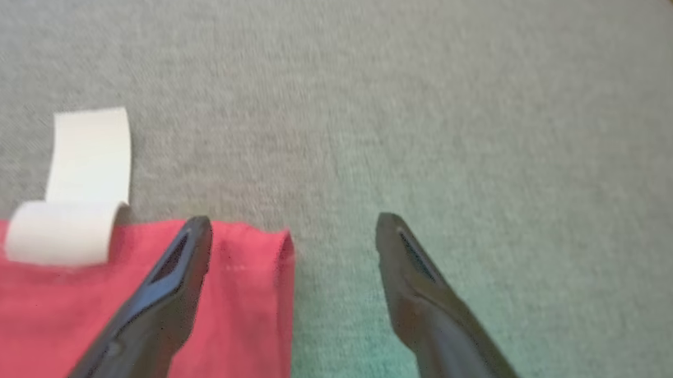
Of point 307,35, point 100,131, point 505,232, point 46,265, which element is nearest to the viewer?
point 46,265

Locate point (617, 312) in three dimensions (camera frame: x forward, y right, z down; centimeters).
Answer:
(15.0, 9.7, 4.3)

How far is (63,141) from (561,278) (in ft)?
0.59

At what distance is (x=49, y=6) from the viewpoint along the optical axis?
0.508 ft

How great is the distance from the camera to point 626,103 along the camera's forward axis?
20.1cm

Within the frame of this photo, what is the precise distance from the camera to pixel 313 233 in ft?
0.44

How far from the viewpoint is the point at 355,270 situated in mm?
133

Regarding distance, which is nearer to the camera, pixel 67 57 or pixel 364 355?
pixel 364 355

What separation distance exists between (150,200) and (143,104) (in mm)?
39

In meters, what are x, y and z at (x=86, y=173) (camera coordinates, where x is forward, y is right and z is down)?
(0.124, -0.082, -0.005)

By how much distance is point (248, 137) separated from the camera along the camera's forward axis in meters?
0.14

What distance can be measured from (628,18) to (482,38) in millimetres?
107

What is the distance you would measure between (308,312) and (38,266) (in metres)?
0.08

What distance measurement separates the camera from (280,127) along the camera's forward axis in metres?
0.15

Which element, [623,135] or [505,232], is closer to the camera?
[505,232]

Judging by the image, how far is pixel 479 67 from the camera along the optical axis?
0.19 meters

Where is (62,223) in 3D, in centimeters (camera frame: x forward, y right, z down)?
(10.7, -7.8, 1.0)

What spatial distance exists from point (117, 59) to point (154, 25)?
23 millimetres

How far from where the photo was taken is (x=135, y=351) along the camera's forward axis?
0.211ft

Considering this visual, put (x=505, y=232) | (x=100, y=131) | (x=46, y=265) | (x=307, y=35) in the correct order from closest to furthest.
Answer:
(x=46, y=265) → (x=100, y=131) → (x=505, y=232) → (x=307, y=35)

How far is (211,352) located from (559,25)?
0.733 ft

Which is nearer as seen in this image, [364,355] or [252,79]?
[364,355]

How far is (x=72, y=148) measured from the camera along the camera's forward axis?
127 millimetres
